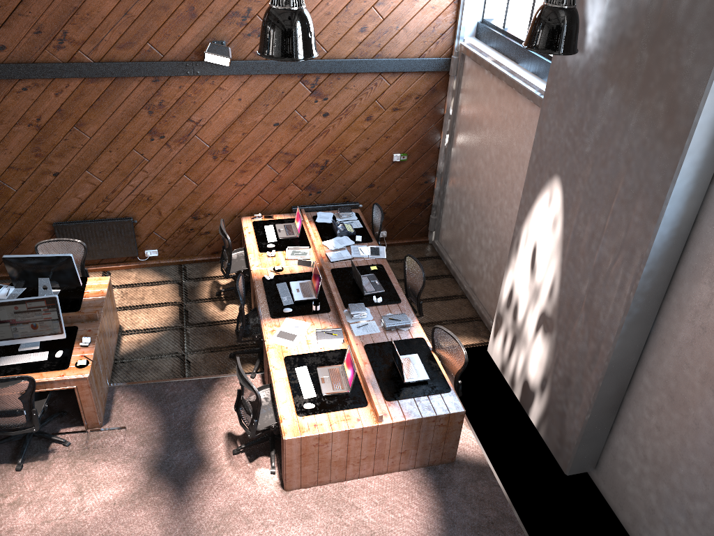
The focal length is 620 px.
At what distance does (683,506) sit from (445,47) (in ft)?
19.8

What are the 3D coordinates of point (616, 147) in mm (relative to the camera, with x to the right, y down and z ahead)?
(2052, -953, 4898)

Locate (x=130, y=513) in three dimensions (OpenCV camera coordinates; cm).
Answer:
(-206, 222, 561)

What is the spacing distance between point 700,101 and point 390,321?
12.4 ft

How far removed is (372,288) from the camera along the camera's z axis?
744 cm

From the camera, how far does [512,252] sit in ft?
22.0

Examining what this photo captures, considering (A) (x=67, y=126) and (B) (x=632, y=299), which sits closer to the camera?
(B) (x=632, y=299)

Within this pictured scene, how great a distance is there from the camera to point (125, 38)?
23.8ft

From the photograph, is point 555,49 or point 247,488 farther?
point 247,488

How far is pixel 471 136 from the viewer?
8242mm

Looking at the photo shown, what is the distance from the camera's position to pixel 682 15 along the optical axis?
4.11 m

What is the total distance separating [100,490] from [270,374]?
1890 mm

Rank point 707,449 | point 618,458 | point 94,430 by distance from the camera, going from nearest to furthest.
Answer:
point 707,449 < point 618,458 < point 94,430

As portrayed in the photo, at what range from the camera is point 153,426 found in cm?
646

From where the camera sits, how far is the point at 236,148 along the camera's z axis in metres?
8.33

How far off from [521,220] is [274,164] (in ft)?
12.1

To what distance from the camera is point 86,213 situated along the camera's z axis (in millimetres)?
8313

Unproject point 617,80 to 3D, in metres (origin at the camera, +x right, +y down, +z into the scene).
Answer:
(2.03, -1.46, 4.81)

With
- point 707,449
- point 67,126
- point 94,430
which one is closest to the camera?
point 707,449

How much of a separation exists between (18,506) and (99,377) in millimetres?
1377

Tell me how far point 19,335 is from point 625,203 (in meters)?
5.75

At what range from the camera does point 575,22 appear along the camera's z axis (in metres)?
4.77

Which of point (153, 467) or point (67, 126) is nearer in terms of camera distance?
point (153, 467)
